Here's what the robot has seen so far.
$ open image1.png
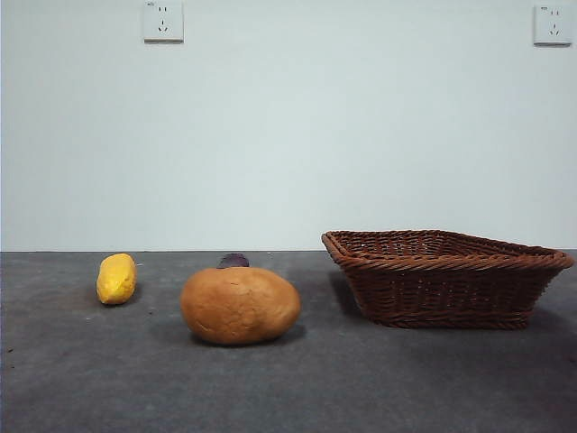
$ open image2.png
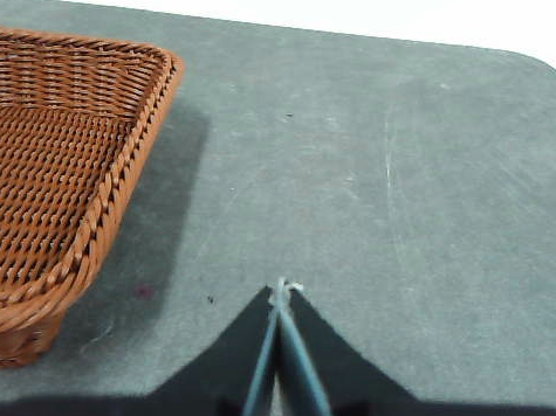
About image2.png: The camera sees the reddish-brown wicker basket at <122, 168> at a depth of 27 cm.
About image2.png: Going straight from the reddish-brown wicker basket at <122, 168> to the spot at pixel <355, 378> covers 21 cm.
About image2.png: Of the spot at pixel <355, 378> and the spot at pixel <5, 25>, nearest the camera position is the spot at pixel <355, 378>.
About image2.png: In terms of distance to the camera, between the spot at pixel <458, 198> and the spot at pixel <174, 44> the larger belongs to the spot at pixel <174, 44>.
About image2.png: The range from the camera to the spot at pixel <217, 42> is 62 cm.
